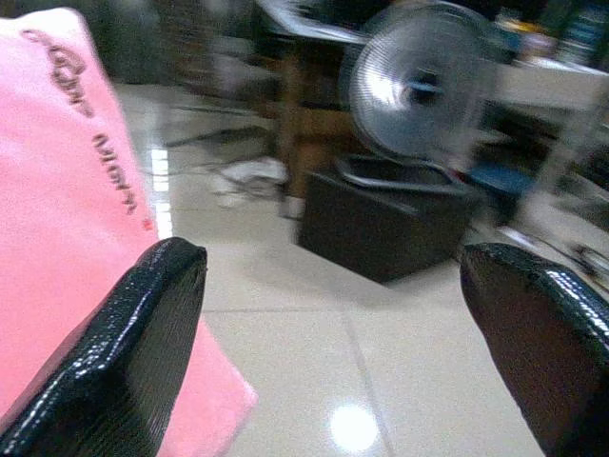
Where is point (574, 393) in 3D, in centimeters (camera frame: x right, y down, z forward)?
(4.7, 3.0, 6.8)

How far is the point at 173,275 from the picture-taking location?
7.8 centimetres

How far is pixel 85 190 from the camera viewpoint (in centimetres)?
25.1

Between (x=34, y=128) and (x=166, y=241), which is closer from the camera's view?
(x=166, y=241)

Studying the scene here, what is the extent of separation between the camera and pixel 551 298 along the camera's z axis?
0.224 ft

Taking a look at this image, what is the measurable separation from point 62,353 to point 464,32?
1182 mm

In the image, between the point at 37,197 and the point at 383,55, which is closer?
the point at 37,197

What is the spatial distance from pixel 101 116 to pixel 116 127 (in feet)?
0.042

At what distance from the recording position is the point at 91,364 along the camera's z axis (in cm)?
5.8

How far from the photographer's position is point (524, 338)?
79 millimetres

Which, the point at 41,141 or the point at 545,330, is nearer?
the point at 545,330

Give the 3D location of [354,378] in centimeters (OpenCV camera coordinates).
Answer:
(12.5, 38.0, 95.4)

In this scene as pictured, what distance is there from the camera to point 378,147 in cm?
116.9

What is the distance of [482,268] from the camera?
0.093 meters

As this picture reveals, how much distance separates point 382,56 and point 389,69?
43mm

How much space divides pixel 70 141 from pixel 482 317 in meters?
0.260

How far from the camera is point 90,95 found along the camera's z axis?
27.0 centimetres
